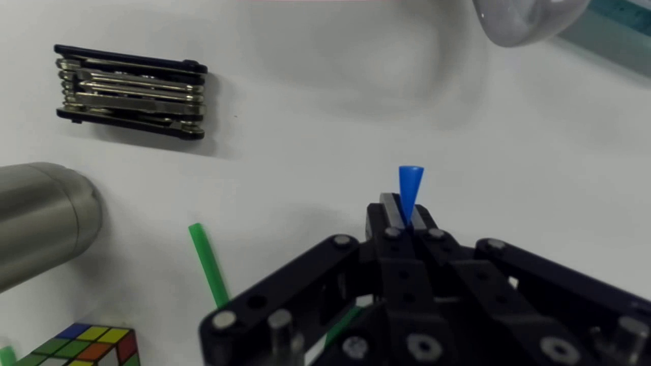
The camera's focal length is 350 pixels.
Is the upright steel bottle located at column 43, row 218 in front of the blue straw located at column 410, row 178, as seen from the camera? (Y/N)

N.

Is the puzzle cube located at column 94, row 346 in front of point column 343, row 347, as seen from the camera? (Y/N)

N.

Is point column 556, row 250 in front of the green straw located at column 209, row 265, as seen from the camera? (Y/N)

Y.

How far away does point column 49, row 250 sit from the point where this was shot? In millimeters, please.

207 millimeters.

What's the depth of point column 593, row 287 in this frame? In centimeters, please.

10.0 centimeters.

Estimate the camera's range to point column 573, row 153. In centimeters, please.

19.0 centimeters.

